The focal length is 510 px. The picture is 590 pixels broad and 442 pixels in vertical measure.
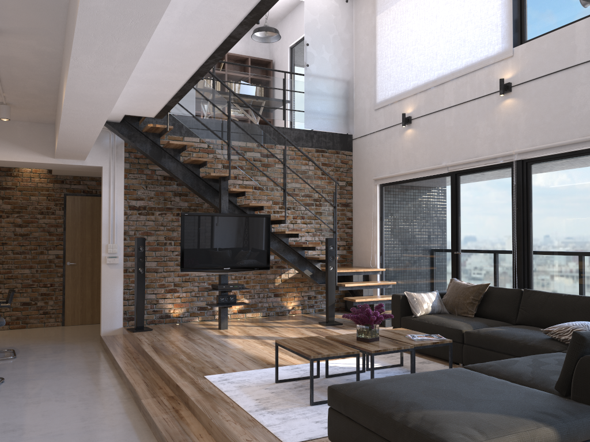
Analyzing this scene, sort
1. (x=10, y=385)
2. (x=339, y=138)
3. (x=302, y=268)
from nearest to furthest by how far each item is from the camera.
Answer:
(x=10, y=385) → (x=302, y=268) → (x=339, y=138)

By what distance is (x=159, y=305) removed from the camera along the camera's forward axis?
23.3 feet

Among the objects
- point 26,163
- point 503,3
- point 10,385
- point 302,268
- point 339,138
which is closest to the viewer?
point 10,385

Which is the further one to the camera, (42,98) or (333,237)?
(333,237)

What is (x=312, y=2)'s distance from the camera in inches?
324

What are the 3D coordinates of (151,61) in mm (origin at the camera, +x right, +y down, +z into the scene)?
(-1206, -1402, 4286)

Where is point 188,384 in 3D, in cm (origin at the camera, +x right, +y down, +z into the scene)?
(-87, 126, 414)

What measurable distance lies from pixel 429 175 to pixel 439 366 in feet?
9.74

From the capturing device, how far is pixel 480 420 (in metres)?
2.24

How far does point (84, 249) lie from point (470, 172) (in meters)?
6.03

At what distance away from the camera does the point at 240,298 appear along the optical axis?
25.1 feet

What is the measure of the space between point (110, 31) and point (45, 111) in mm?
3877

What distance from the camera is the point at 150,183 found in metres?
7.09

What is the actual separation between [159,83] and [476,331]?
3732 millimetres

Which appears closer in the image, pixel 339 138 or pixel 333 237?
pixel 333 237

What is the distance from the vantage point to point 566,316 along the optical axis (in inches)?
176

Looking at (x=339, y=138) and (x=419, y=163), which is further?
(x=339, y=138)

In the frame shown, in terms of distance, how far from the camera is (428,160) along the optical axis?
6.89 m

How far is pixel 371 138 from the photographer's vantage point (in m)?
8.08

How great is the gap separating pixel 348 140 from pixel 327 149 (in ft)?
1.48

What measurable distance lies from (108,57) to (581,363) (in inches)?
120

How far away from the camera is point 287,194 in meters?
6.96

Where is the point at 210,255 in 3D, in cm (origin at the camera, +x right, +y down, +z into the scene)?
(-108, 34, 648)
